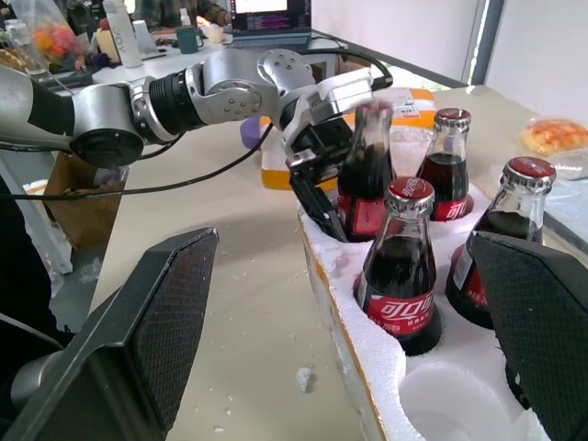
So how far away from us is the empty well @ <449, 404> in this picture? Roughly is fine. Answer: 0.21 m
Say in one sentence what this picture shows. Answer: A robot arm is reaching its gripper around one of several glass bottles of dark drink standing in a white foam tray.
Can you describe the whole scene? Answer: A pale tabletop holds a white foam tray of capped glass bottles, with a silver and black robot arm reaching in from the left and black gripper fingers in the foreground. Behind them are an orange and white box and some packaged food in clear plastic. Further back is a cluttered desk with a screen, a mug and a white bottle.
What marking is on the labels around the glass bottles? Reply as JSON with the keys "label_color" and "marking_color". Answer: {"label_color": "red", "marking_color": "white"}
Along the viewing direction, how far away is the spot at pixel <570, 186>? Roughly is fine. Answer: 0.46 m
